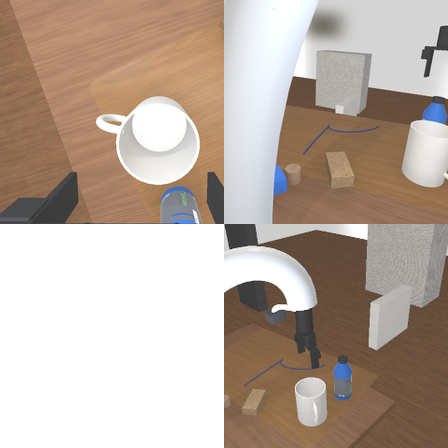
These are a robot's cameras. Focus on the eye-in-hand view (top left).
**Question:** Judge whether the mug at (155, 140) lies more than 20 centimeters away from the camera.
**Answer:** Yes

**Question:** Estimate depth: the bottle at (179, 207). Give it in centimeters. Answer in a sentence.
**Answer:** The bottle at (179, 207) is at a depth of 30.2 centimeters.

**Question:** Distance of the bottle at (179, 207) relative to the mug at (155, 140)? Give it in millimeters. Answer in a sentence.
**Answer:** Measured point to point, the mug at (155, 140) and the bottle at (179, 207) are 103 millimeters apart.

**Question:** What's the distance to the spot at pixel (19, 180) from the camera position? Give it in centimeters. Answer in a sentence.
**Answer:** Relative to the camera, the spot at pixel (19, 180) sits at a depth of 143.4 centimeters.

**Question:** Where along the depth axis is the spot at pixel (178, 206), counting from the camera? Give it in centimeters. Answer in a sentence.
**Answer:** From the viewpoint of this photo, the spot at pixel (178, 206) is 30.3 centimeters away.

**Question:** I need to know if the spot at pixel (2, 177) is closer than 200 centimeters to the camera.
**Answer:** Yes

